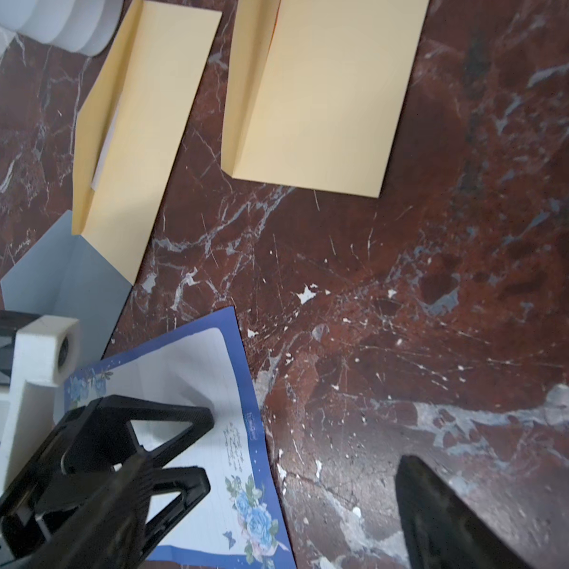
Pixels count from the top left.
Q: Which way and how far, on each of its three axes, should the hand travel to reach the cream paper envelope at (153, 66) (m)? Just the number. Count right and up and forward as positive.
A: [-0.109, 0.125, 0.274]
